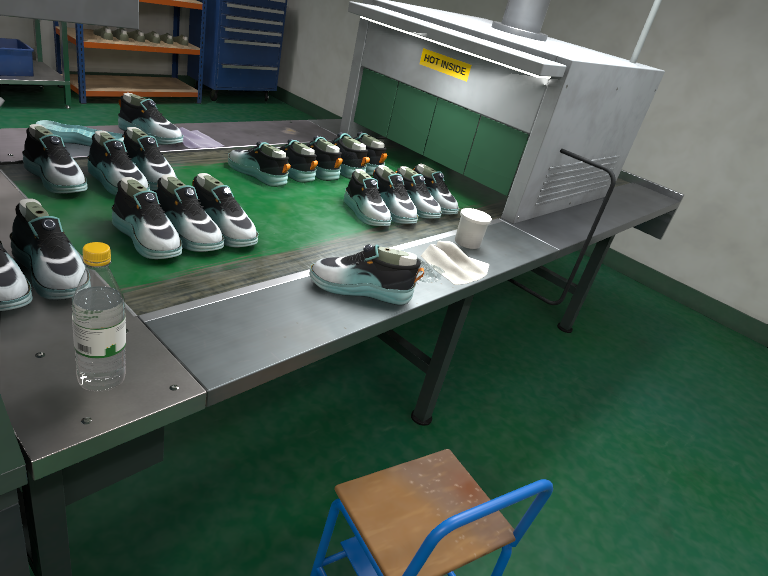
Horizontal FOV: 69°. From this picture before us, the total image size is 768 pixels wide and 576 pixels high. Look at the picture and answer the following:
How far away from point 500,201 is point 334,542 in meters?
1.201

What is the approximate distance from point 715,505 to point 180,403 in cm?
200.8

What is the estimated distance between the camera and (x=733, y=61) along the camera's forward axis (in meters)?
3.021

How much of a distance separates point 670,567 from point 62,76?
4613 mm

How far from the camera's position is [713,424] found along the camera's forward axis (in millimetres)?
2442

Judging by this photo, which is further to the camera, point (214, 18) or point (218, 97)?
point (218, 97)

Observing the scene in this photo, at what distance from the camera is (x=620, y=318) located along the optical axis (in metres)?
3.124

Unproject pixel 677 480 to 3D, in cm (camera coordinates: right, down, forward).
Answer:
(109.2, 71.6, 208.2)

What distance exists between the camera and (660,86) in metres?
3.288

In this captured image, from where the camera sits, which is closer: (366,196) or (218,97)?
(366,196)

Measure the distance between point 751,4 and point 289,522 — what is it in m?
3.330

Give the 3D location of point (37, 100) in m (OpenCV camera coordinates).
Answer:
(-2.525, -1.366, 4.079)

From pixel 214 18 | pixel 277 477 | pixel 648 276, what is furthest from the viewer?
pixel 214 18

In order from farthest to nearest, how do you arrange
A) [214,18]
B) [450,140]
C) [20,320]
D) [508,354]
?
[214,18]
[508,354]
[450,140]
[20,320]

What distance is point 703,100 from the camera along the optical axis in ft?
10.359

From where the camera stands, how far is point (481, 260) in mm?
1458

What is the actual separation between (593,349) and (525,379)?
0.554m

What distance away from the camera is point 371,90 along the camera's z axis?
201.3 centimetres

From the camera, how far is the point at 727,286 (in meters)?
3.293

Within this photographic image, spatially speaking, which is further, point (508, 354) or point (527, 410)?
point (508, 354)

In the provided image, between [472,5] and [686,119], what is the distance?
5.565 ft

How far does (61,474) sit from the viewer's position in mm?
947

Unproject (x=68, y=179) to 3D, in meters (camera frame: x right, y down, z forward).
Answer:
(-0.709, -0.244, 1.259)
